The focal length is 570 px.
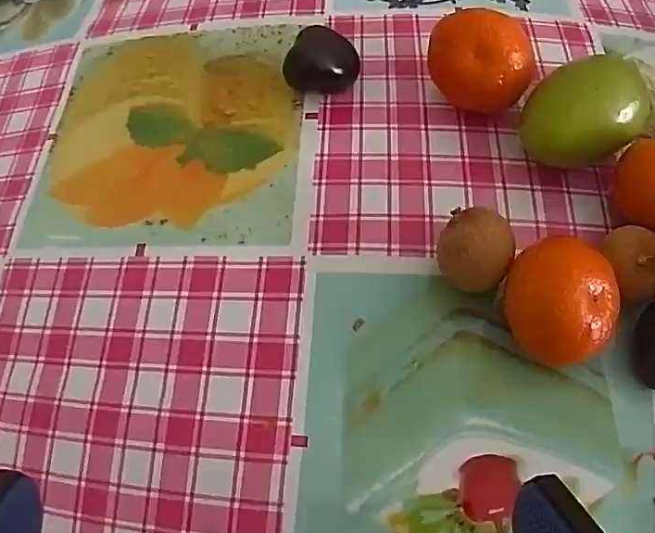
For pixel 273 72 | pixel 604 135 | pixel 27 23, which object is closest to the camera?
pixel 604 135

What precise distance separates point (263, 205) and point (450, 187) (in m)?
0.069

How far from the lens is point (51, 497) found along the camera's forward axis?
0.538 feet

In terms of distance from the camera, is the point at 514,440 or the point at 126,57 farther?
the point at 126,57

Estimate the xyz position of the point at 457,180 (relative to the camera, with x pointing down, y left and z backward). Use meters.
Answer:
(-0.032, -0.048, -0.204)

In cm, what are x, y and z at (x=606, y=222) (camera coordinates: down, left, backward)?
(-1.7, -10.3, -19.2)

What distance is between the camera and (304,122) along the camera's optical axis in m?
0.222

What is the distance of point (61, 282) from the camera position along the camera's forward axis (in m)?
0.201

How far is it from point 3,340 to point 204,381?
0.086 m

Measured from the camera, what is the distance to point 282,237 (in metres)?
0.200

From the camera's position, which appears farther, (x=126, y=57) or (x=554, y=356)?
(x=126, y=57)

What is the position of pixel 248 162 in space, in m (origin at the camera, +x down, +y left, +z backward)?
(-0.040, 0.030, -0.216)

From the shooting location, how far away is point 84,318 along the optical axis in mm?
193

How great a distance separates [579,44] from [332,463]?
209 millimetres

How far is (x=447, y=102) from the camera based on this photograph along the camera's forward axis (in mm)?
221

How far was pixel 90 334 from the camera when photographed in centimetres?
19.0

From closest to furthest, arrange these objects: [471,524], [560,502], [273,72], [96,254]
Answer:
1. [560,502]
2. [471,524]
3. [96,254]
4. [273,72]

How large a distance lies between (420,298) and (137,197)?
0.115 meters

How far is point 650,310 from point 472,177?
0.080 meters

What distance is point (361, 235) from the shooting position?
197mm

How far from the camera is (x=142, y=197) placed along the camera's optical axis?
21.4 cm

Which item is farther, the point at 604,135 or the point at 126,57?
the point at 126,57

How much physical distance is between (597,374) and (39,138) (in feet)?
0.822
